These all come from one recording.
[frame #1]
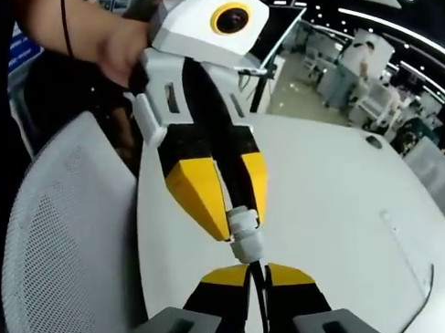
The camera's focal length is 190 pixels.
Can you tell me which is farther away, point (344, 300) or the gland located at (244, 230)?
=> point (344, 300)
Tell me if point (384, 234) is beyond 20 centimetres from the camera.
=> yes
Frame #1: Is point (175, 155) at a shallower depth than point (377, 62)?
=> yes
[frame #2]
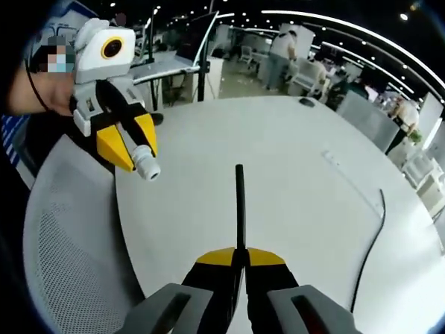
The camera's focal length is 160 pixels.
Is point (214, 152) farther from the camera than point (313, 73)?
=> no
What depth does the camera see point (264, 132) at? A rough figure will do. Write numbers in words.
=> forty-nine centimetres
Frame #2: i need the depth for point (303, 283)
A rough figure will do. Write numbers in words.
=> nineteen centimetres
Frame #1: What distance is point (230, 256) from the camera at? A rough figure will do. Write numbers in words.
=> twenty-seven centimetres
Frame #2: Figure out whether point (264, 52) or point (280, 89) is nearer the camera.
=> point (280, 89)
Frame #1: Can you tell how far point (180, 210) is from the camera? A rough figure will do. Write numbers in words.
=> thirty-two centimetres
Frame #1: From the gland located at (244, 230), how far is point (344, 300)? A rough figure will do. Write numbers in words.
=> thirty centimetres
